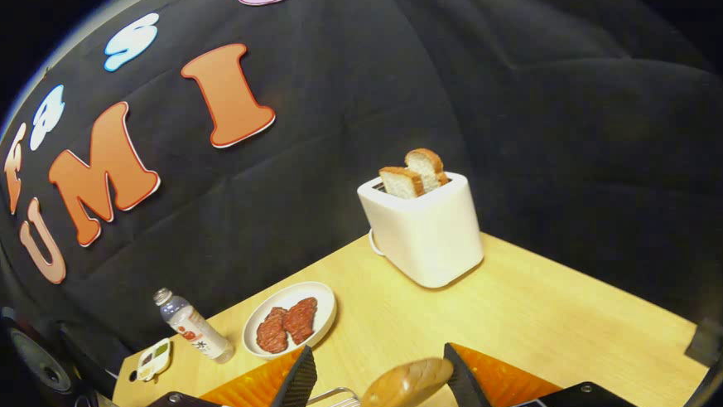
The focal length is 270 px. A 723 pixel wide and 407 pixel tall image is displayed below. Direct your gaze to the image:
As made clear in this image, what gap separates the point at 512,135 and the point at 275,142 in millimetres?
585

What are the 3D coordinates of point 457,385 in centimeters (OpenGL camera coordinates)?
(4.7, -9.9, -9.4)

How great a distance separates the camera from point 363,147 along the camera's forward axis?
2.180 ft

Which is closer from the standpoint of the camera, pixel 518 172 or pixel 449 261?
pixel 449 261

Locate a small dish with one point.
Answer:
(151, 360)

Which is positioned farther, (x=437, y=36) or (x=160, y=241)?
(x=437, y=36)

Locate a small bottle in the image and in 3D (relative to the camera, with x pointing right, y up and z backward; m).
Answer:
(189,327), at (-0.305, -0.228, -0.339)

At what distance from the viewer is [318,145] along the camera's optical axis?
2.056ft

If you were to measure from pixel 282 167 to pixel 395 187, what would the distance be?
0.334 metres

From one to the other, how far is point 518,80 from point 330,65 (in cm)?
46.6

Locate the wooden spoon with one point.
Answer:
(397, 394)

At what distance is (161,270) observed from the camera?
53.2cm

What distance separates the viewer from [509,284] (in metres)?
0.301

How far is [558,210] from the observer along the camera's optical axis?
0.544 meters

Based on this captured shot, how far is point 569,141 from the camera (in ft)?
1.499

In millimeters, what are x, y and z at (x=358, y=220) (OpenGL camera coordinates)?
(-9, -52, -694)

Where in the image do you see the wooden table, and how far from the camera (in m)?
(545, 318), 0.222 m

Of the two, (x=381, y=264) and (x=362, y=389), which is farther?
(x=381, y=264)

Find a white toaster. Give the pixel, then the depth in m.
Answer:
(425, 227), 0.318 m

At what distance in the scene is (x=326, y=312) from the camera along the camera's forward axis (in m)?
0.398

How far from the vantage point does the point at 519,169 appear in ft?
1.985

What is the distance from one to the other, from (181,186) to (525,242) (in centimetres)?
94.3
